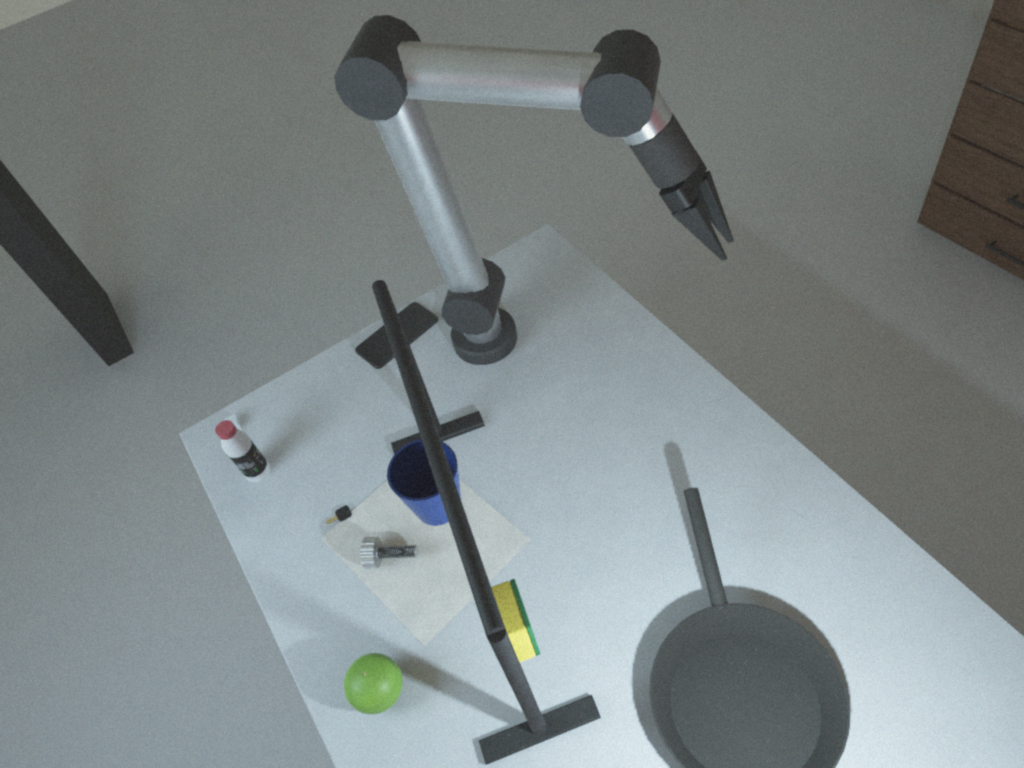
Straight-line distance, the bolt located at [378, 552] to the sponge located at [516, 619]: 17 inches.
The camera sees the pan located at [745, 683] at a depth of 40 inches.
Measured point to point, the pan located at [745, 683] and the key located at [341, 514] are 26 inches apart.
Straight-line distance, the point at [431, 277] to the point at [512, 729]: 70 inches.
The z-distance from the camera to the point at [431, 277] is 102 inches.
The sponge located at [516, 619] sits 31 inches from the camera.
The bolt located at [378, 552] sits 46 inches from the camera.
The key located at [341, 514] appears at a camera distance of 50 inches.
